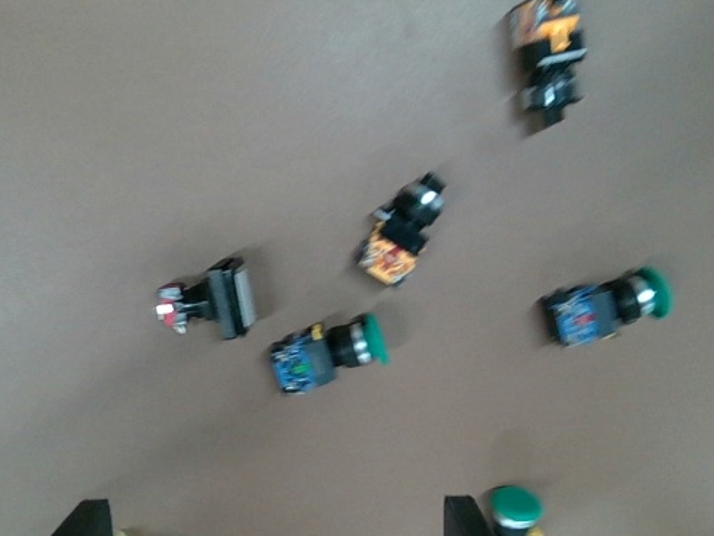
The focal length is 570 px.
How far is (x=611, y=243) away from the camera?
0.422 metres

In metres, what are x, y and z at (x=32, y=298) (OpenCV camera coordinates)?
(-0.228, 0.021, 0.379)

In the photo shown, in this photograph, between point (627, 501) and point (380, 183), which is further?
point (627, 501)

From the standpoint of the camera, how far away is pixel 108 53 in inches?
14.03

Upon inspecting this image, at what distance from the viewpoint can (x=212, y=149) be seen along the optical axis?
0.376 meters

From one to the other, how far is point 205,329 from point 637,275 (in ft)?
1.017

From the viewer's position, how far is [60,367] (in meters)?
0.391

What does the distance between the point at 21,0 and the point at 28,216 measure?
134 millimetres

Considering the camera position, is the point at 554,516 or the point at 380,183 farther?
the point at 554,516

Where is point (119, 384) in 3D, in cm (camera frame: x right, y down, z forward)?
(-17.5, 8.6, 39.9)

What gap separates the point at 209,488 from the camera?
42.3cm

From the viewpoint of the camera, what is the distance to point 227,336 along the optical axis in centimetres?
37.1

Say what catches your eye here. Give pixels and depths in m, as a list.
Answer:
- pushbuttons (327, 355): 0.383 m

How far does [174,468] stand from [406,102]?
1.037 feet

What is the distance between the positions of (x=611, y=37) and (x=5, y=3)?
1.277ft

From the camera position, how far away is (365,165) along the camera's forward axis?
0.390m

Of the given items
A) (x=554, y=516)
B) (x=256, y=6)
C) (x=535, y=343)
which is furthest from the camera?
(x=554, y=516)

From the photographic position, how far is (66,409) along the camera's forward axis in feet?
1.303
